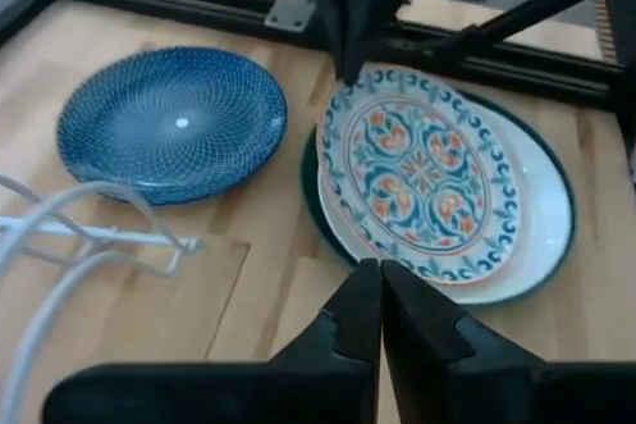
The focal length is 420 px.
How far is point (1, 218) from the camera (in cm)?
34.2
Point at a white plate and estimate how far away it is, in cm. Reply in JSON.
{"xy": [548, 231], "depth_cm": 35.6}
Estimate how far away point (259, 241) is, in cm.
35.8
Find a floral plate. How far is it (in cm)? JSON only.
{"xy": [420, 174], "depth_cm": 38.0}
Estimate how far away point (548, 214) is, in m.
0.367
